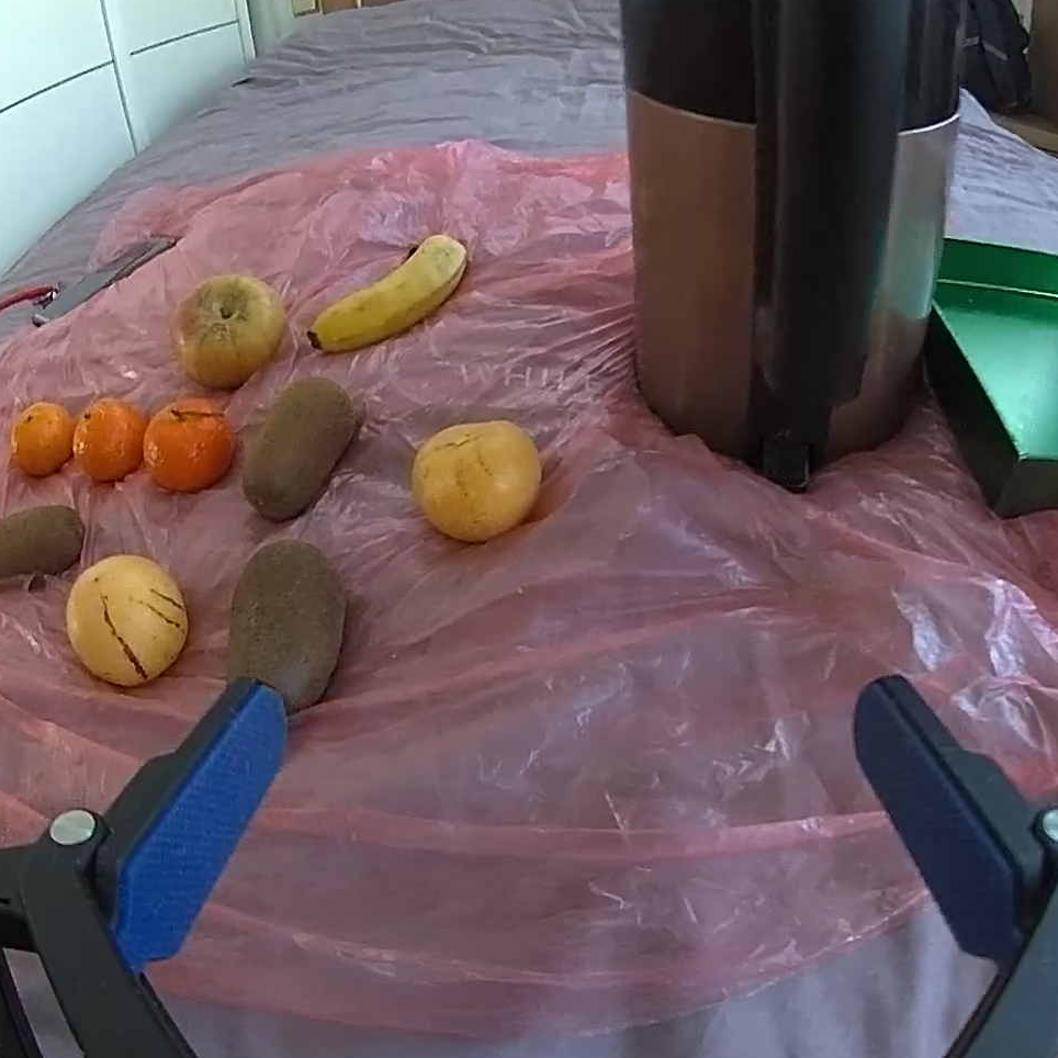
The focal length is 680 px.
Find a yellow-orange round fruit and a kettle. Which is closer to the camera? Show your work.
Yellow-orange round fruit: at (477, 473), depth ≈ 24.8 cm
Kettle: at (788, 22), depth ≈ 11.9 cm
Comparison: 11.9 < 24.8
Answer: kettle
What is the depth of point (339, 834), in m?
0.163
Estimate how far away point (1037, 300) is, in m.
0.363
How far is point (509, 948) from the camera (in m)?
0.140
